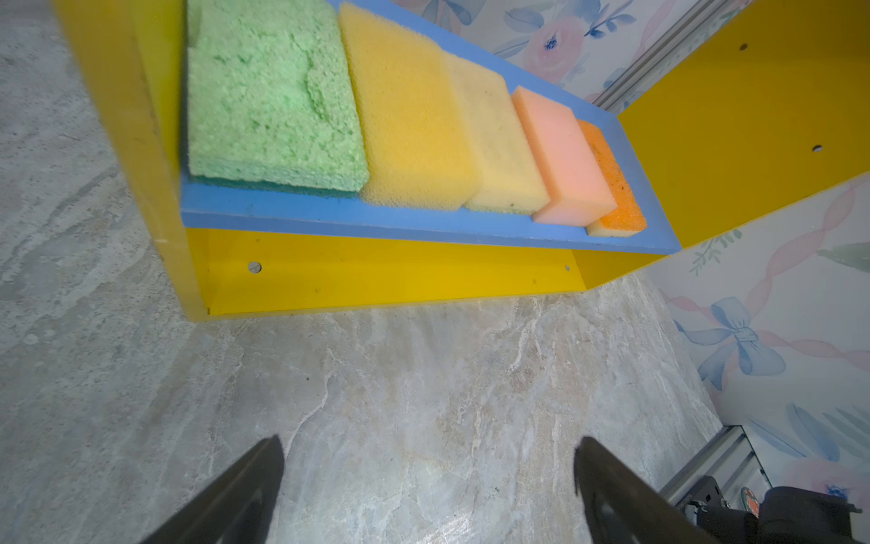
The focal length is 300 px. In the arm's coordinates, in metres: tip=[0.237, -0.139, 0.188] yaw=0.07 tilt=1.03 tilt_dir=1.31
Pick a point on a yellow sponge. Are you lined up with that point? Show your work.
Yellow sponge: pixel (512, 191)
Where the gripper would land if lowered vertically: (314, 453)
Gap right in the picture ≈ 0.073 m
Gap up in the picture ≈ 0.141 m
Picture right, in the arm's axes = (cos(yaw), sin(yaw)) = (cos(0.07), sin(0.07)) = (0.998, 0.070)
Picture up, in the arm's axes = (-sin(yaw), cos(yaw)) = (-0.070, 0.998)
Move = gap right * picture right + gap up * picture up = 0.073 * (0.998, 0.070) + 0.141 * (-0.070, 0.998) = (0.063, 0.146) m
New position = tip + move = (0.237, -0.139) + (0.063, 0.146) = (0.300, 0.007) m
Length of the move = sqrt(0.063^2 + 0.146^2) = 0.159 m
Lined up (within 0.02 m)? 0.159 >= 0.02, so no
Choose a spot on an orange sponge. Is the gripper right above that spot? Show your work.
Orange sponge: pixel (623, 221)
Where the gripper would land if lowered vertically: (314, 453)
Gap right in the picture ≈ 0.209 m
Gap up in the picture ≈ 0.167 m
Picture right, in the arm's axes = (cos(yaw), sin(yaw)) = (cos(0.07), sin(0.07)) = (0.998, 0.070)
Picture up, in the arm's axes = (-sin(yaw), cos(yaw)) = (-0.070, 0.998)
Move = gap right * picture right + gap up * picture up = 0.209 * (0.998, 0.070) + 0.167 * (-0.070, 0.998) = (0.197, 0.181) m
New position = tip + move = (0.237, -0.139) + (0.197, 0.181) = (0.434, 0.042) m
Length of the move = sqrt(0.197^2 + 0.181^2) = 0.268 m
Lined up (within 0.02 m)? 0.268 >= 0.02, so no
